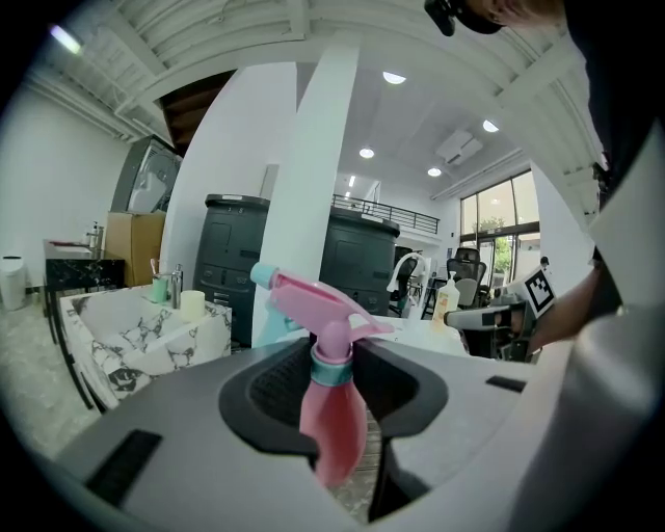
Which sits further from the lens, the surface at (426,170) or the surface at (210,267)? Answer in a sentence.
=> Given the surface at (210,267) and the surface at (426,170), the farther one from the lens is the surface at (426,170).
Camera-to-surface at (443,142) range? A rough figure will do. Answer in a sentence.
=> The depth of the surface at (443,142) is 369cm.
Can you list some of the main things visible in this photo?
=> There is a spray bottle, a marbled sink, large dark bins, a cardboard box, a white pillar, office chairs and tall windows.
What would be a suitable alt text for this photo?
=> A fisheye view from a gripper holding a spray bottle in a bright, white-walled room with a marbled sink.
Guess how far the pink spray bottle at (330,396) is from the lens. A rough figure will do. Answer in a sentence.
=> The distance from the camera to the pink spray bottle at (330,396) comes out to 10cm.
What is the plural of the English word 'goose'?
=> Geese
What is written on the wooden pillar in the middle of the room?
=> The pillar is plain white rather than visibly wooden, and no writing can be seen on it.
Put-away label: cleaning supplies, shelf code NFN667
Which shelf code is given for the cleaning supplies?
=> NFN667
